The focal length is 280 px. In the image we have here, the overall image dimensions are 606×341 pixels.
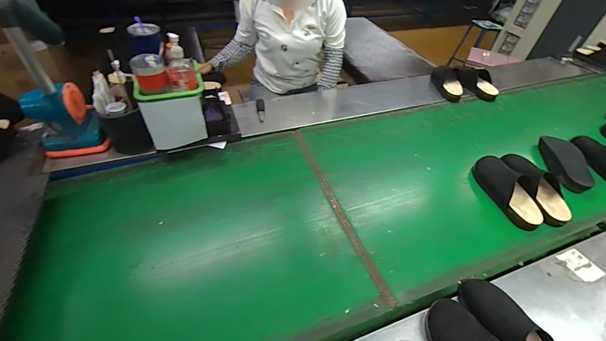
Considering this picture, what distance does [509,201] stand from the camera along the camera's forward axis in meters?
0.891

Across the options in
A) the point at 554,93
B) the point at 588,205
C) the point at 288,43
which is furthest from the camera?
the point at 554,93

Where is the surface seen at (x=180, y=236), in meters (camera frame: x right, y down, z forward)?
(-0.373, 0.201, 0.864)

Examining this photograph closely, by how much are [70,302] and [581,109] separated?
221.9 cm

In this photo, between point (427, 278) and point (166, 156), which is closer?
point (427, 278)

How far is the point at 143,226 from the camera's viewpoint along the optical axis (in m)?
0.838

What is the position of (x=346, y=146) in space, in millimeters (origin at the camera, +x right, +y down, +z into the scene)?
(168, -92, 1095)

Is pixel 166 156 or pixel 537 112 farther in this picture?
pixel 537 112

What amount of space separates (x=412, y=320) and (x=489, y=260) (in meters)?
0.314

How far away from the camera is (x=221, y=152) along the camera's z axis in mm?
1053

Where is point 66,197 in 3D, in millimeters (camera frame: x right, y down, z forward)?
(-779, 91, 934)

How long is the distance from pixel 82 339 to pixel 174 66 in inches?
31.97

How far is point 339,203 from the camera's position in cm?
90.9

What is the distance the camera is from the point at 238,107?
1.261 metres

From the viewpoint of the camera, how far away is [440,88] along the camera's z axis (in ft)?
4.715

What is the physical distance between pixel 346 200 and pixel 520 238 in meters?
0.529

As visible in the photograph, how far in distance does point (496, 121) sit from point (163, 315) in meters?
1.553

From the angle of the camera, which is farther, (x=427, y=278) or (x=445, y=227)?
(x=445, y=227)

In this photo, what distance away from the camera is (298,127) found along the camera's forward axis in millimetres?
1170

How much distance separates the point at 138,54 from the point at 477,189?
3.910ft

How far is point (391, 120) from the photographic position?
49.28 inches

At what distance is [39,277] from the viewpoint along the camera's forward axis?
719 mm

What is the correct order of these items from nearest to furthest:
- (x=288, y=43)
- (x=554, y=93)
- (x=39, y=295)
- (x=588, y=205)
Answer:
1. (x=39, y=295)
2. (x=588, y=205)
3. (x=288, y=43)
4. (x=554, y=93)
